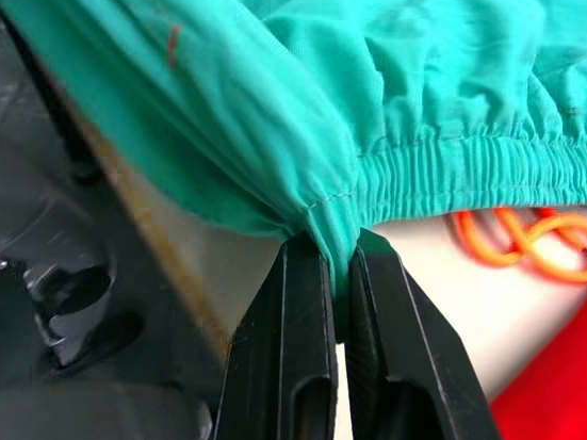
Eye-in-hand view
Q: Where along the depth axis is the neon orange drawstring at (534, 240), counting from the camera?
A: Maybe 14.0 cm.
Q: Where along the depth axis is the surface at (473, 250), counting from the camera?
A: Maybe 13.8 cm.
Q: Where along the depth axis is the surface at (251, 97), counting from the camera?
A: Maybe 8.2 cm.
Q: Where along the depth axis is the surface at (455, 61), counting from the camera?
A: Maybe 12.8 cm.
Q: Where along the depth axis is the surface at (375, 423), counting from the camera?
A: Maybe 6.3 cm.
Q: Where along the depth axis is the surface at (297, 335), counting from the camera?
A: Maybe 6.3 cm.
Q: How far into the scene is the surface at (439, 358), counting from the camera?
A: Close to 6.2 cm.
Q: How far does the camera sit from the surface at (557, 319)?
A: The surface at (557, 319) sits about 13.8 cm away.
